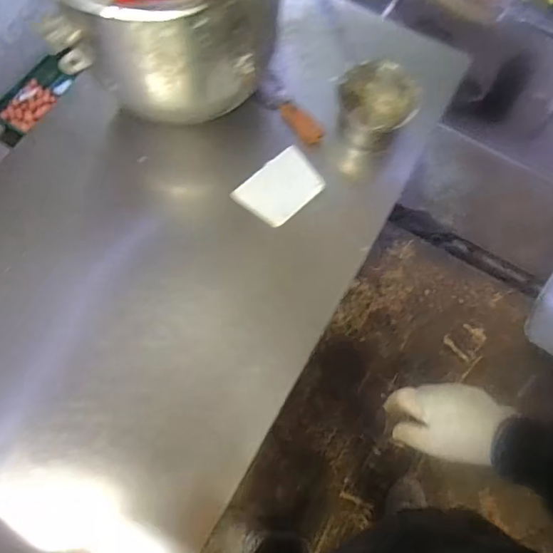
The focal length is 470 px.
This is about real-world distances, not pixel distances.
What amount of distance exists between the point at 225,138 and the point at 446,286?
3.264 feet

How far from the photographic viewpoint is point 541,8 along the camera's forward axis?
1.969 m

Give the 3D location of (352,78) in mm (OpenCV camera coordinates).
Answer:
(123, -320, 765)

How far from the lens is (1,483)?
598mm

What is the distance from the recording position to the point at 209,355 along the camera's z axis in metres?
0.696

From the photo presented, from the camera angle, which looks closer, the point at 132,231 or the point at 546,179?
the point at 132,231

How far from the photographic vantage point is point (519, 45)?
7.557 feet

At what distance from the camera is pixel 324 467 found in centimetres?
131.7

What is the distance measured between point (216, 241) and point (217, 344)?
164mm

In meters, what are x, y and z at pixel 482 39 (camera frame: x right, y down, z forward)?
(1.054, -1.214, 2.425)

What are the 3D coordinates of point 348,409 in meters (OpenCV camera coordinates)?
(0.208, 0.385, 1.372)

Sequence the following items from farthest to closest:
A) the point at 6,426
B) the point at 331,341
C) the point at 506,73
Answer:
the point at 506,73 > the point at 331,341 > the point at 6,426

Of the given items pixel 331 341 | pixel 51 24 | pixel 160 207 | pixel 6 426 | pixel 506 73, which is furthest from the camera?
pixel 506 73

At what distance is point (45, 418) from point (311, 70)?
0.744 meters

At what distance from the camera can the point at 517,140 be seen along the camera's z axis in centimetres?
246.0

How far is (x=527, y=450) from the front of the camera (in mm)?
469

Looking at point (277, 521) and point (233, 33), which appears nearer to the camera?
point (233, 33)

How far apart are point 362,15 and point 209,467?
2.689 ft

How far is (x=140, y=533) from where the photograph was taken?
0.654m

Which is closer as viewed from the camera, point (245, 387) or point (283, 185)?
point (245, 387)

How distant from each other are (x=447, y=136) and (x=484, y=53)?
43.34 inches

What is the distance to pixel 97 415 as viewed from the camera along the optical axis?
2.101 ft

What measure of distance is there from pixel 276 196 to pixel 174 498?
0.467 meters
